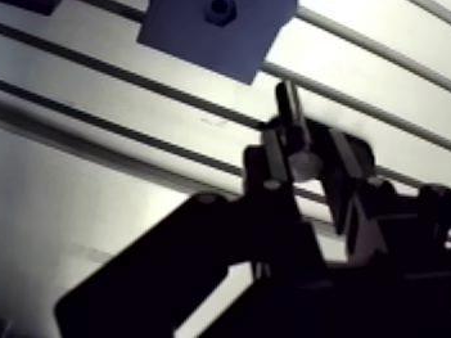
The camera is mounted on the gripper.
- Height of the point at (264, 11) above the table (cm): 7.1
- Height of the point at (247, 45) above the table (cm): 7.0
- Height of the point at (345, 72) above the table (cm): 0.0
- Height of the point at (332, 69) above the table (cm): 0.0
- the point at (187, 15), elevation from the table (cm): 7.0
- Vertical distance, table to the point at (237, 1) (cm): 7.1
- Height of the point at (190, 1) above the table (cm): 7.1
